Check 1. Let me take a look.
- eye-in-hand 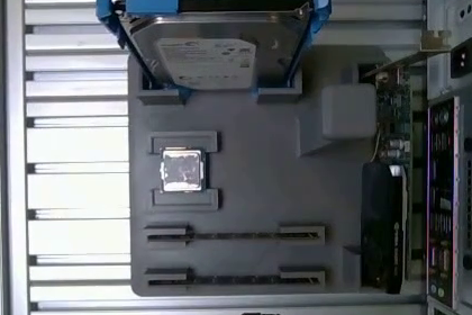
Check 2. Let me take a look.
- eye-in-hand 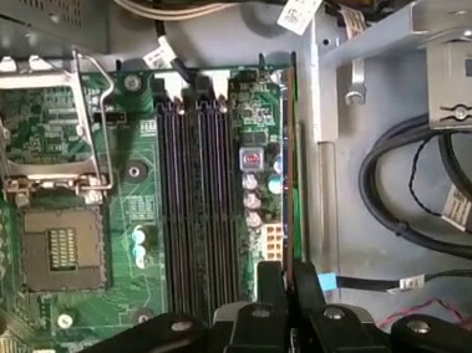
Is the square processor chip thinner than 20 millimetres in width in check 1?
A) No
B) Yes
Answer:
A
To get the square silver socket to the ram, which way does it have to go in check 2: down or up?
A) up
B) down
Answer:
A
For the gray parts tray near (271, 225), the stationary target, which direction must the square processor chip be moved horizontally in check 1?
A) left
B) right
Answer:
B
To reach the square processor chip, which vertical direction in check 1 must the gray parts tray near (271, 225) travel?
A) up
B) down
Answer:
A
